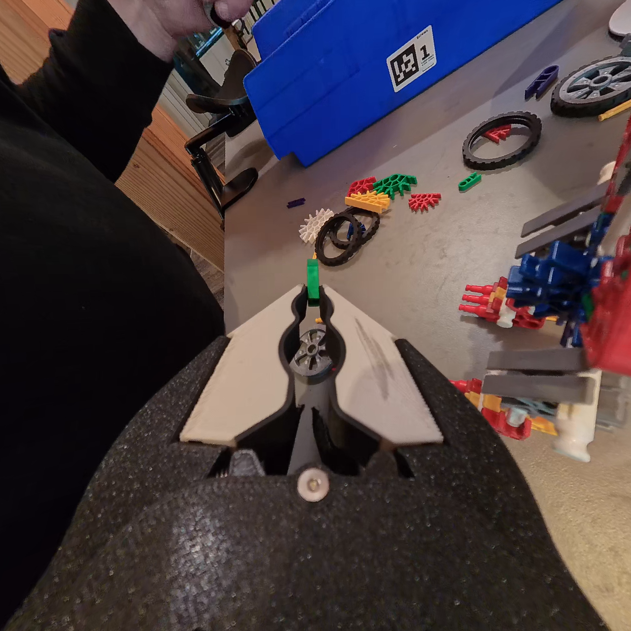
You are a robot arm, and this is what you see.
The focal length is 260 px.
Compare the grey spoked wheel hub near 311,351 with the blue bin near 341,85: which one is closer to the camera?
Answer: grey spoked wheel hub
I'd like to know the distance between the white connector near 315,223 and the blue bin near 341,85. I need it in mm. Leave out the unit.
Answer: 133
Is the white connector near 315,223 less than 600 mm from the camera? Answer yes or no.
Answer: Yes
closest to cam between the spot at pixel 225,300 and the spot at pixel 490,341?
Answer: spot at pixel 490,341
